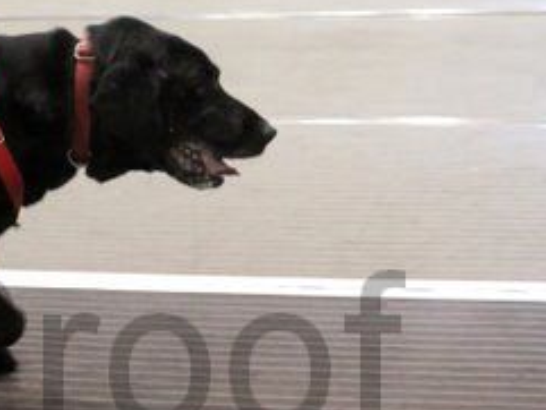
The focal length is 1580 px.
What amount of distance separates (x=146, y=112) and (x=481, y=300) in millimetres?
1083

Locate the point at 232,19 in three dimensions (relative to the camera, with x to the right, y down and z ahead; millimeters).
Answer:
(-149, -678, 5769)

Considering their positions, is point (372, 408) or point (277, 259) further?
point (277, 259)

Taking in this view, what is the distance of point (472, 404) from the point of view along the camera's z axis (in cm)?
314

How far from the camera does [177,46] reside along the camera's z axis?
2911 millimetres

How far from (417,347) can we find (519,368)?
22cm

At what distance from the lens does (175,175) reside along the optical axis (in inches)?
117

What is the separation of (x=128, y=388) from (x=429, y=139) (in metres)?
1.63

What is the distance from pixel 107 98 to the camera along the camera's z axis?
279 cm

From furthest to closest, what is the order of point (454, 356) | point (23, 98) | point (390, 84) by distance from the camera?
point (390, 84) → point (454, 356) → point (23, 98)

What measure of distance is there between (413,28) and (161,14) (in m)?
0.94

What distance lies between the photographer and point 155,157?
2900 mm

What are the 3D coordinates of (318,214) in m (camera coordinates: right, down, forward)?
(0.12, 0.02, 4.11)

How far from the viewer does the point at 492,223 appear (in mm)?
4010

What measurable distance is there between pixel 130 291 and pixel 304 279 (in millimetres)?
410

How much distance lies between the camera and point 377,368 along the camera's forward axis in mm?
3297

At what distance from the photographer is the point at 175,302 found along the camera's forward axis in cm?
362

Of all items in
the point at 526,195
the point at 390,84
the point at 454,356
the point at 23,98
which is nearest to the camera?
the point at 23,98

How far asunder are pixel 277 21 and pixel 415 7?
0.51 metres

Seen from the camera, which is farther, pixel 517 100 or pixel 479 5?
pixel 479 5

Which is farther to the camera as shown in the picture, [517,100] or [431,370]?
[517,100]

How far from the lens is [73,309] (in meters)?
3.61

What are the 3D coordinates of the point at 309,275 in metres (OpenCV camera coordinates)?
(0.08, 0.17, 3.74)
